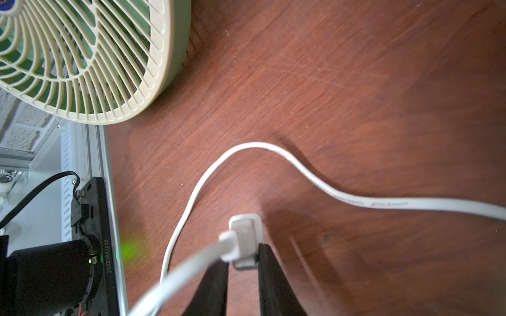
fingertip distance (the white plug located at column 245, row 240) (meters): 0.017
